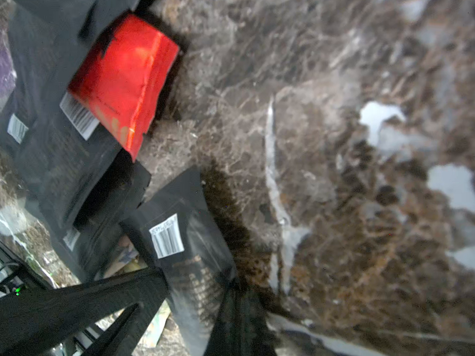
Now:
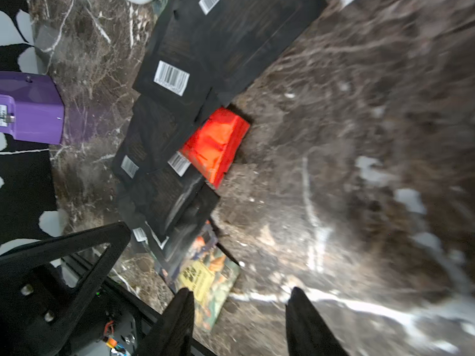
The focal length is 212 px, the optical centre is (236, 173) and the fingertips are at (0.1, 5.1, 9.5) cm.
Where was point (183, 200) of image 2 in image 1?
[92, 177]
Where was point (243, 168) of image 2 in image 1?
[176, 129]
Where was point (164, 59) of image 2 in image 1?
out of view
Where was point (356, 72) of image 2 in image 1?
out of view
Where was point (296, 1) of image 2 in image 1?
out of view
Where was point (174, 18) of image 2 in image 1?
out of view
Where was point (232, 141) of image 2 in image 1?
[153, 80]
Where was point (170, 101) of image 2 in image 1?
[44, 1]
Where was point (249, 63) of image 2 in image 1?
out of view
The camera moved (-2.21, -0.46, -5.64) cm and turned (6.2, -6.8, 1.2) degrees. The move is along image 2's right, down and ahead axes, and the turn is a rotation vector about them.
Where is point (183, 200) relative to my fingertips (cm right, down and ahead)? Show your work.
Match in image 1: (92, 177)
Lens distortion: small
With the camera's turn undone = (92, 177) rotated by (-6.2, 6.8, -1.2) degrees = (126, 202)
Parallax in x = 126 − 183 = -57 px
Pixels from centre = 126 − 236 = -110 px
Depth = (focal length × move right − pixels from centre × move ahead) ÷ parallax = (212 × (-2.21) − (-110) × (-5.64)) ÷ (-57) = (-468.52 − 620.4) ÷ (-57) = -1088.92 ÷ (-57) = 19.1 cm
Right of the camera ≈ -4.8 cm
Down from the camera ≈ 2.2 cm
From the fingertips = (right, down, depth) − fingertips = (-4.8, 2.2, 19.1) − (0.1, 5.1, 9.5) = (-4.9, -2.9, 9.6) cm
Between the fingers? no
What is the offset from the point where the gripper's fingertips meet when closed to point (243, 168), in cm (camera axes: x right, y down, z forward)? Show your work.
Match in image 1: (176, 129)
Lens distortion: small
With the camera's turn undone = (176, 129) rotated by (-6.2, 6.8, -1.2) degrees = (203, 154)
Parallax in x = 203 − 243 = -40 px
Pixels from centre = 203 − 236 = -33 px
Depth = (focal length × move right − pixels from centre × move ahead) ÷ parallax = (212 × (-2.21) − (-33) × (-5.64)) ÷ (-40) = (-468.52 − 186.12) ÷ (-40) = -654.64 ÷ (-40) = 16.4 cm
Right of the camera = (x − centre x) × depth ÷ focal length = (243 − 236) × 16.4 ÷ 212 = 0.5 cm
Down from the camera = (y − centre y) × depth ÷ focal length = (168 − 173) × 16.4 ÷ 212 = -0.4 cm
From the fingertips = (right, down, depth) − fingertips = (0.5, -0.4, 16.4) − (0.1, 5.1, 9.5) = (0.4, -5.5, 6.9) cm
Between the fingers? no
